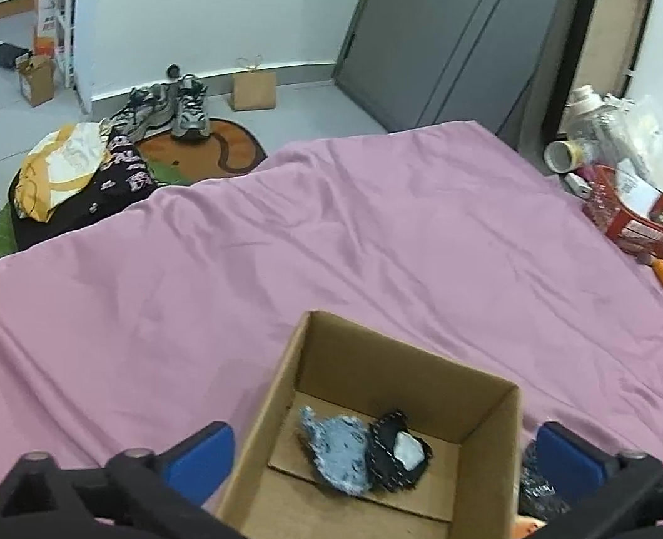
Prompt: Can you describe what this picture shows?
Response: A gripper with blue pads is positioned around an open cardboard box holding crumpled cloth-like items, on a pinkish-purple sheet, with shoes and other belongings on the floor behind.

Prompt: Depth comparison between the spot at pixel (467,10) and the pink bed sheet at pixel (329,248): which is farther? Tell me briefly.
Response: The more distant is the spot at pixel (467,10).

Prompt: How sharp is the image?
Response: It is somewhat soft, with fine details slightly blurred.

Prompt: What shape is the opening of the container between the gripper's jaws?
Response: Roughly rectangular

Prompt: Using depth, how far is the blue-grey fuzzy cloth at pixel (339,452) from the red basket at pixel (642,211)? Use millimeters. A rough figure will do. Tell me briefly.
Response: I get 629mm.

